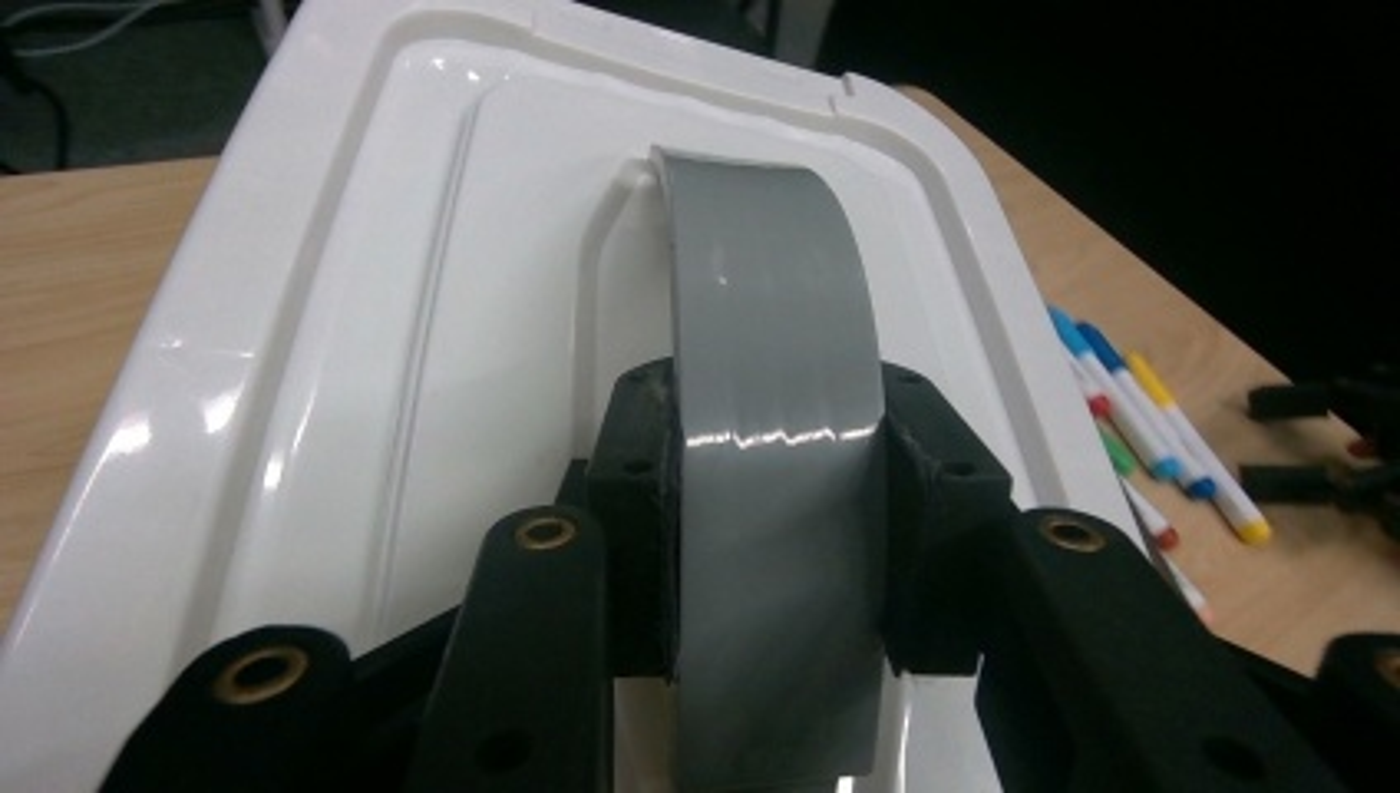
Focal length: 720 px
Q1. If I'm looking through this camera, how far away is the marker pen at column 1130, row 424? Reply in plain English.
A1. In camera coordinates, the marker pen at column 1130, row 424 has a depth of 425 mm.

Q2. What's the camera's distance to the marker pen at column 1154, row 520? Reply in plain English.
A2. The marker pen at column 1154, row 520 lies at roughly 377 mm from the camera.

